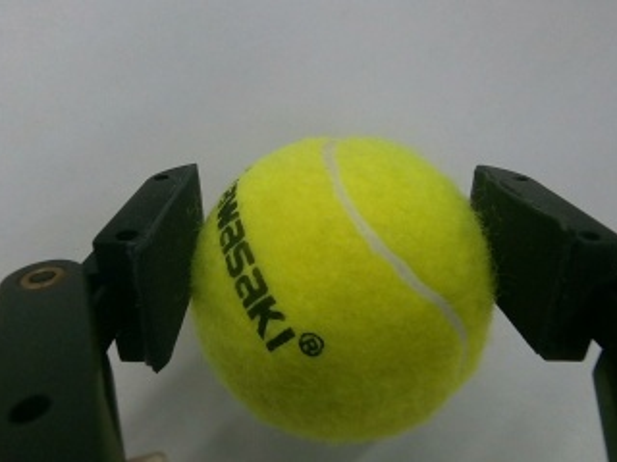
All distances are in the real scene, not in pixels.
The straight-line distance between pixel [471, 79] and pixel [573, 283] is 10.4 cm.
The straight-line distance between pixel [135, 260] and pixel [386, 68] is 11.8 cm.
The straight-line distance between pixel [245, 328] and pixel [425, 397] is 3.7 cm.
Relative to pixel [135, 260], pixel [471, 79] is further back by 8.1 cm.
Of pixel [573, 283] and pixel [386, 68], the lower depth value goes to pixel [573, 283].
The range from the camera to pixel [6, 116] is 13.5 cm.
